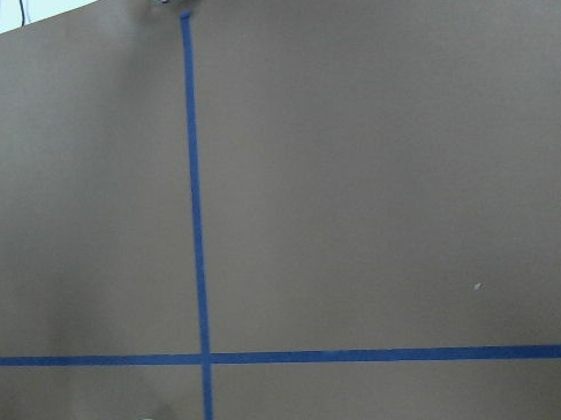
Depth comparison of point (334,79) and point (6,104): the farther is point (6,104).
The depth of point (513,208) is 440 mm.
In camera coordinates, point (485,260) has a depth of 442 mm.
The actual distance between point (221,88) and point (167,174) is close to 103 mm.
